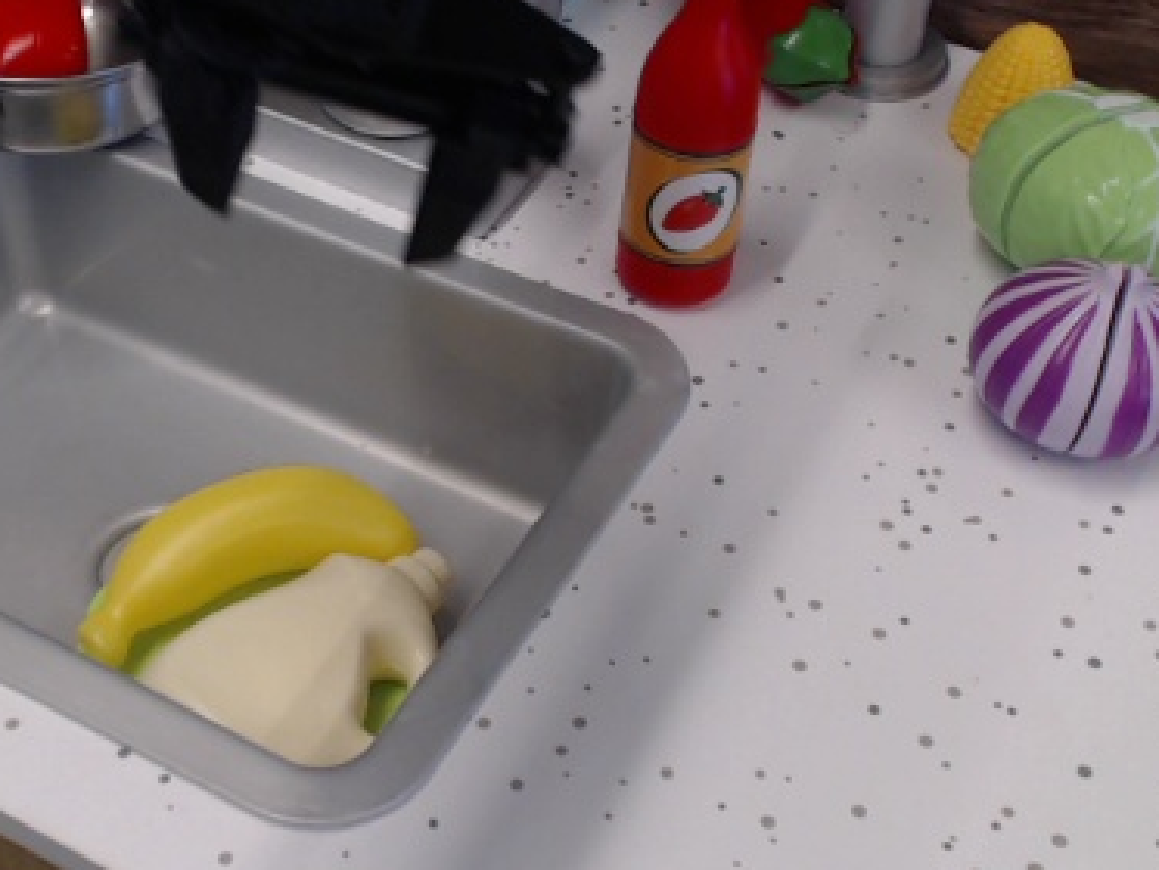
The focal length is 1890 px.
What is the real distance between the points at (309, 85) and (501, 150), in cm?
4.5
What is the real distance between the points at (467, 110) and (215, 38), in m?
0.056
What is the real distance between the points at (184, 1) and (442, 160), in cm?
6.4
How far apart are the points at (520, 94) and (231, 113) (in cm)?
7.4
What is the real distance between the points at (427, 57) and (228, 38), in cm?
4.6
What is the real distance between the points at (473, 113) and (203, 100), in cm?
5.9
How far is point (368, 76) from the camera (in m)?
0.404
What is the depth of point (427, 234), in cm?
42.9
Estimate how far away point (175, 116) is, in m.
0.414
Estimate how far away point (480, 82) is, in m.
0.398
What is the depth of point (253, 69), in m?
0.410
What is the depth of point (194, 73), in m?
0.401
